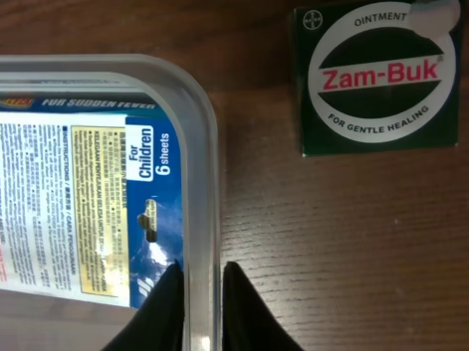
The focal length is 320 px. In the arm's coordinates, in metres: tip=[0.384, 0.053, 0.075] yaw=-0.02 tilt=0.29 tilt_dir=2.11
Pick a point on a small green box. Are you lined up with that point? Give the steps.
Small green box: at (377, 73)
Where the gripper would land: (228, 204)
Offset right in the picture: about 0.062 m
Offset up in the picture: about 0.067 m
Picture right, in the arm's axes = (cos(yaw), sin(yaw)) = (cos(-0.02), sin(-0.02)) = (1.000, -0.020)
Picture up, in the arm's axes = (-sin(yaw), cos(yaw)) = (0.020, 1.000)
Move = offset right * picture right + offset up * picture up = 0.062 * (1.000, -0.020) + 0.067 * (0.020, 1.000) = (0.063, 0.066) m
Goal = tip + move = (0.384, 0.053) + (0.063, 0.066) = (0.447, 0.119) m
Distance to move = sqrt(0.063^2 + 0.066^2) = 0.091 m
Lined up (within 0.02 m)? 0.091 >= 0.02, so no
